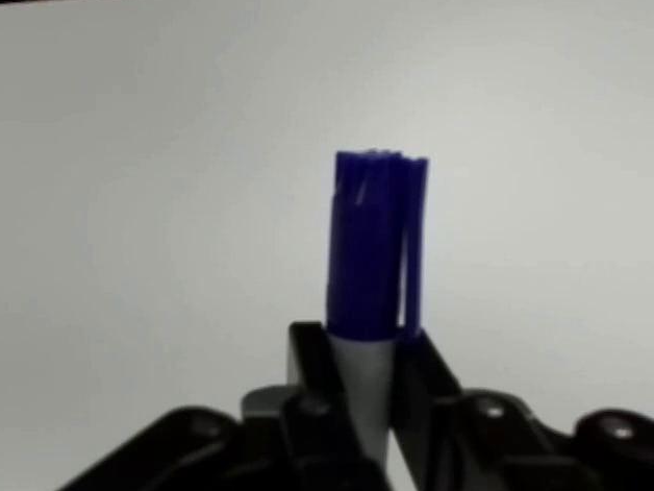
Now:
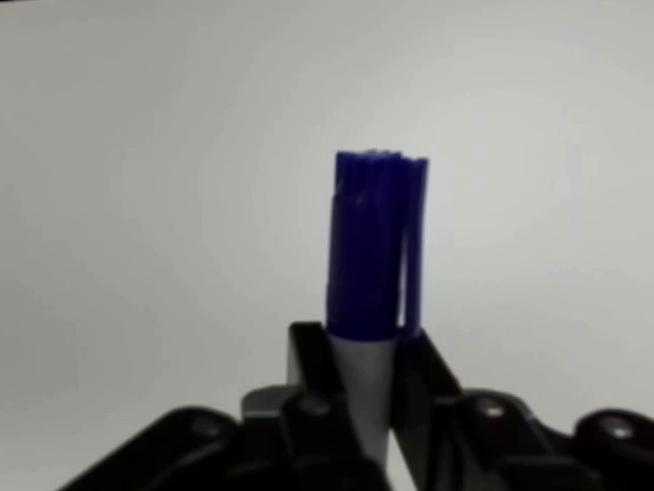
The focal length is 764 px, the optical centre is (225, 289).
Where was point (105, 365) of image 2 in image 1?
[101, 358]
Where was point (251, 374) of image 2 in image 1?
[232, 371]
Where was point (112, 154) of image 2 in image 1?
[113, 159]
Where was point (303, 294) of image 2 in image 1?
[283, 298]
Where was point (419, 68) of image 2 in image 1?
[403, 83]
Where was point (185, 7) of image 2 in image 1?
[186, 15]
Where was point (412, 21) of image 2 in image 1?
[400, 36]
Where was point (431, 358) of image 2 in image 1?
on the gripper
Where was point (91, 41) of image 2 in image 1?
[96, 46]
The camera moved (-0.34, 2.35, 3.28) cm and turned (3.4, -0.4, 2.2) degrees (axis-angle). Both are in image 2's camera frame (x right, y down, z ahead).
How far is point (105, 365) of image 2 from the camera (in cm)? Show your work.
Same point in image 1: (101, 358)
Lens distortion: small
With the camera's turn undone = (101, 358) rotated by (-3.4, 0.4, -2.2) degrees = (109, 409)
Parallax in y = 409 - 365 = 44 px
Pixels from centre = 409 - 289 = 120 px
Depth = (focal length × move down - pixels from centre × move ahead) / parallax = (764 × 2.35 - 120 × 3.28) / 44 = (1795.4 - 393.6) / 44 = 1401.8 / 44 = 31.9 cm
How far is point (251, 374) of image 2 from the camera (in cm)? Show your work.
Same point in image 1: (232, 371)
Lens distortion: small
With the camera's turn undone = (232, 371) rotated by (-3.4, 0.4, -2.2) degrees = (241, 417)
Parallax in y = 417 - 374 = 43 px
Pixels from centre = 417 - 289 = 128 px
Depth = (focal length × move down - pixels from centre × move ahead) / parallax = (764 × 2.35 - 128 × 3.28) / 43 = (1795.4 - 419.84) / 43 = 1375.56 / 43 = 32.0 cm
